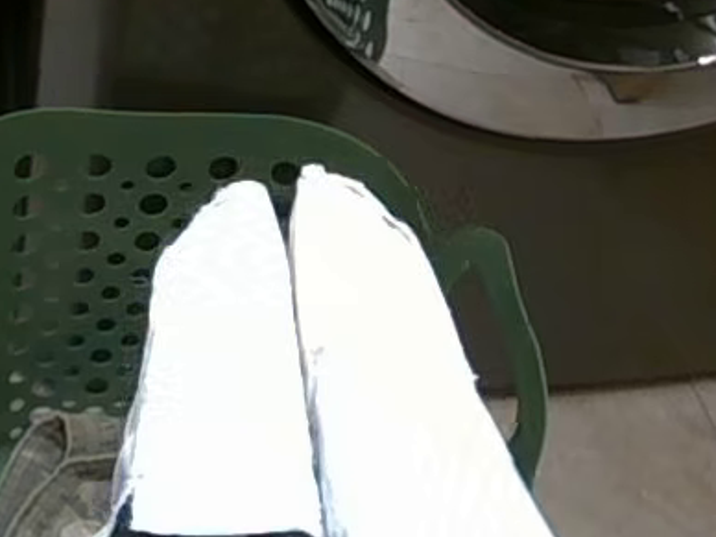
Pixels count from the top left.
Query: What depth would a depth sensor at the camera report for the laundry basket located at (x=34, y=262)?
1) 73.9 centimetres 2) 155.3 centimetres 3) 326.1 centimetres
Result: 1
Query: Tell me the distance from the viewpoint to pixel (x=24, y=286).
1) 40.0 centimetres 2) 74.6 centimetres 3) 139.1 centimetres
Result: 2
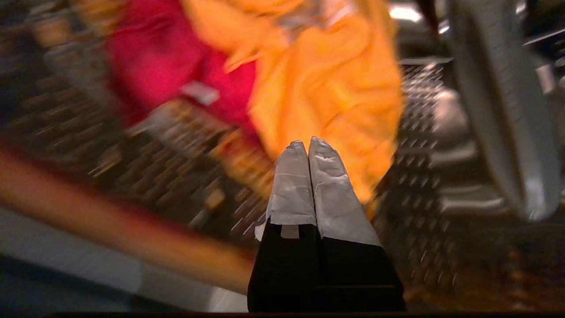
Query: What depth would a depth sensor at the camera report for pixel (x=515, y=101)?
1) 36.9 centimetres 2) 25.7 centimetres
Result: 2
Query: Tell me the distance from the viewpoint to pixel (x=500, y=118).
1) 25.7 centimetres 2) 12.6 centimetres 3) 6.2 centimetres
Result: 1
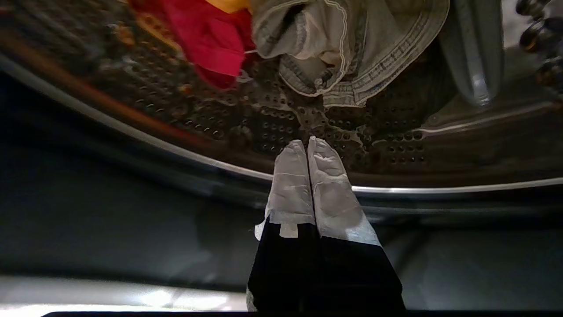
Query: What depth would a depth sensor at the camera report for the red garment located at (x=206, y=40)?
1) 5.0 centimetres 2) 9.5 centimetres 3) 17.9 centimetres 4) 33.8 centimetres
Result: 4
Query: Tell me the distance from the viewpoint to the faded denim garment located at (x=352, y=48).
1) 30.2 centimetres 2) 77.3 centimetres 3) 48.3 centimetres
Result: 1
